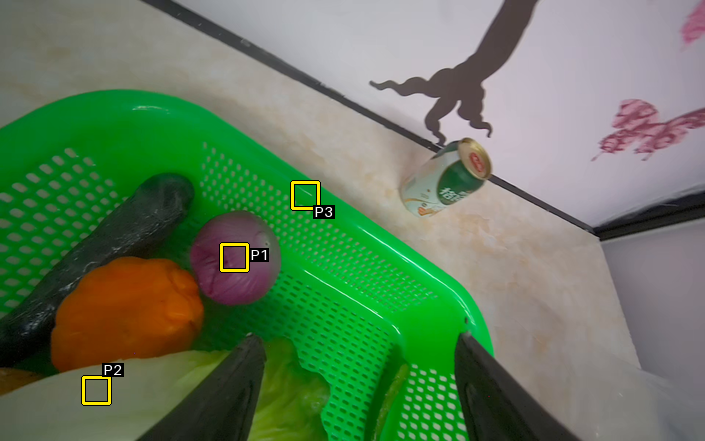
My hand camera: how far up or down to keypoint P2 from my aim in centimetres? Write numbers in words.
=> Four centimetres down
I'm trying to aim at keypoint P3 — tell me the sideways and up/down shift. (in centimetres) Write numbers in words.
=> Four centimetres left; one centimetre up
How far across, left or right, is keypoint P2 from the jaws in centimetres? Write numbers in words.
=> Twelve centimetres left
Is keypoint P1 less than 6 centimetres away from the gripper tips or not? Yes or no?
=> No
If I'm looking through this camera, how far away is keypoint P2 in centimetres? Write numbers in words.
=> Twelve centimetres
